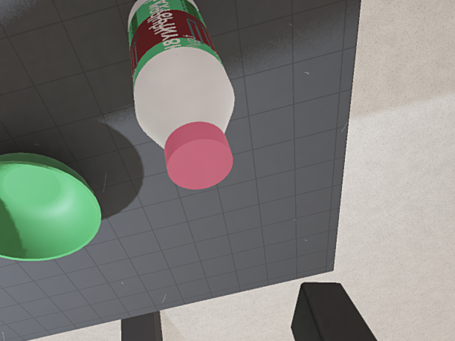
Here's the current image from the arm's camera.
Check: the bowl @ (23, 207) lies to the left of the end effector?
Answer: yep
For the fingers to point straight at the bottle, how much horizontal and vertical travel is needed? Use a full sentence.
Answer: Aligning the claw with the bottle in the end effector's frame takes 1.2 cm right and 1.4 cm up.
How far is the bowl in front of your fingers, counting only the direction they point? Use a full sentence.
Answer: The fingertips would come level with the bowl after a forward move of 26.3 cm.
